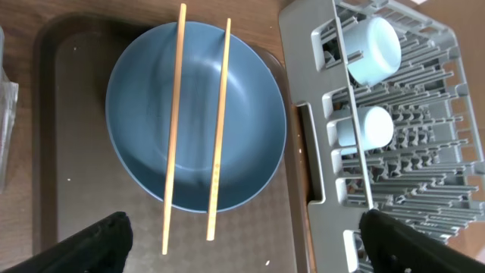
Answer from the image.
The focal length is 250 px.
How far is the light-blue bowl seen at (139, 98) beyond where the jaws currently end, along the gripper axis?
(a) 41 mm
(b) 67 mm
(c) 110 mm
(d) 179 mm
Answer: d
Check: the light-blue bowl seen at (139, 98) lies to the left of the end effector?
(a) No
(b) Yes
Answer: b
